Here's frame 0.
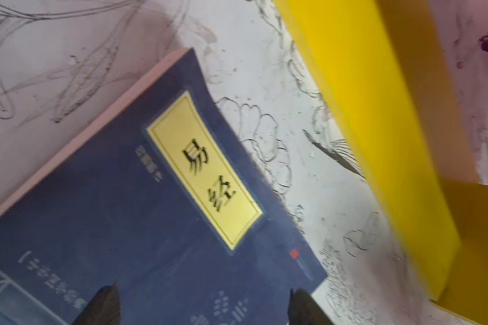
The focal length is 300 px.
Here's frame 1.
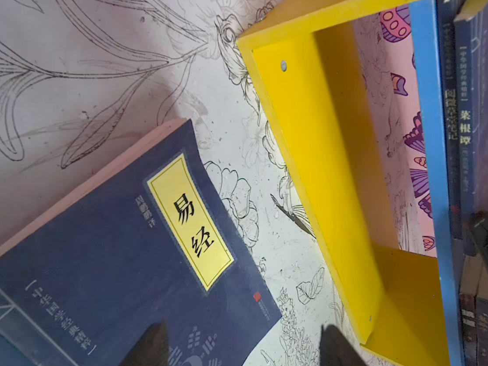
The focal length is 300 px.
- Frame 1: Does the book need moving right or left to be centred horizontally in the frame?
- Right.
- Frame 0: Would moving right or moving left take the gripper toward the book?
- Left.
